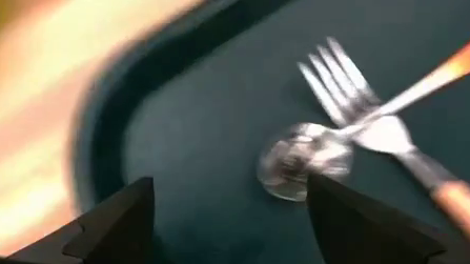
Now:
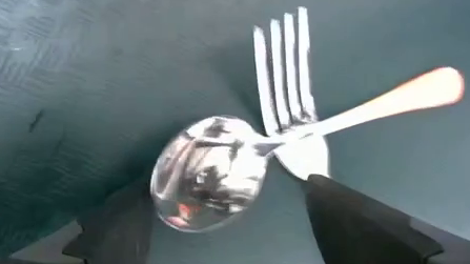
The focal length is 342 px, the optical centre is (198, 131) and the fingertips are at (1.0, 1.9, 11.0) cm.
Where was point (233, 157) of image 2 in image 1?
[315, 148]
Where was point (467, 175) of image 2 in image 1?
out of view
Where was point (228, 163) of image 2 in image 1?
[312, 153]
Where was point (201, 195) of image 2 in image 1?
[291, 172]
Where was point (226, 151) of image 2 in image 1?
[308, 146]
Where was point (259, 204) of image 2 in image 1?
[354, 179]
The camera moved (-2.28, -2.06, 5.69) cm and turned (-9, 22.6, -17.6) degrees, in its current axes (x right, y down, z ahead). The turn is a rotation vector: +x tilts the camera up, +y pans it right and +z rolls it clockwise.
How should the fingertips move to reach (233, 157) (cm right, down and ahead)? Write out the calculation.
In image 1: (315, 148)
Lens distortion: small
Corrected for the turn = (315, 148) rotated by (9, -22.6, 17.6) degrees = (176, 107)
Disparity in x = 176 - 233 = -57 px
Pixels from centre = 176 - 198 = -22 px
Depth = (focal length * move right - pixels from centre * move ahead) / disparity = (342 * (-2.28) - (-22) * 5.69) / (-57) = (-779.76 - (-125.18)) / (-57) = -654.58 / (-57) = 11.5 cm
Right of the camera = (x - centre x) * depth / focal length = (233 - 198) * 11.5 / 342 = 1.2 cm
Down from the camera = (y - centre y) * depth / focal length = (157 - 131) * 11.5 / 342 = 0.9 cm
Offset = (right, down, depth) - fingertips = (1.2, 0.9, 11.5) - (1.0, 1.9, 11.0) = (0.2, -1.0, 0.5) cm
Between the fingers? maybe
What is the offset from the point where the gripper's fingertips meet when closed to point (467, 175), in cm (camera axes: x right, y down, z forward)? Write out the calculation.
In image 1: out of view, so can't triangulate
Depth ~ 18.9 cm
Right of the camera ~ 15.1 cm
Down from the camera ~ 2.4 cm
Offset = (right, down, depth) - fingertips = (15.1, 2.4, 18.9) - (1.0, 1.9, 11.0) = (14.1, 0.5, 7.9) cm
Between the fingers? no
